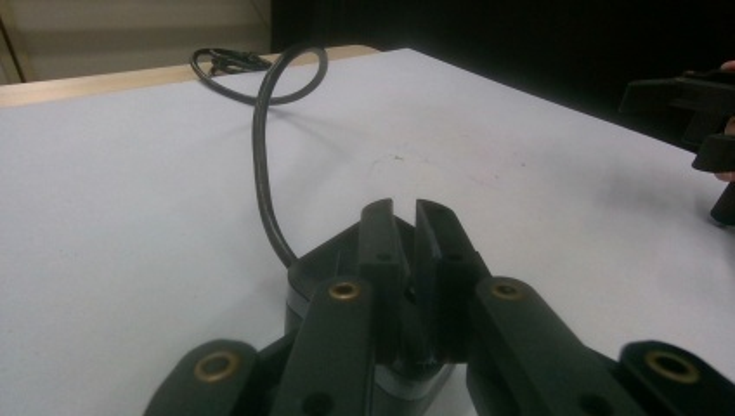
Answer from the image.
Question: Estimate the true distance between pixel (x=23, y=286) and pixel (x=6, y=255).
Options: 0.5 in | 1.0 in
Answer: 1.0 in

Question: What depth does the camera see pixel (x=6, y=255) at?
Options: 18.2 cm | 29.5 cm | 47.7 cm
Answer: 18.2 cm

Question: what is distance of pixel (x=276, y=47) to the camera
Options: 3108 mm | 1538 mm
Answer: 1538 mm

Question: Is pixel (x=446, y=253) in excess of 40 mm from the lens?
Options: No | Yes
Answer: Yes

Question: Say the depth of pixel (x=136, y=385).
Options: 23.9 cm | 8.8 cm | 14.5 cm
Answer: 14.5 cm

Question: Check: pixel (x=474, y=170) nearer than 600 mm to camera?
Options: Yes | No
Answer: Yes

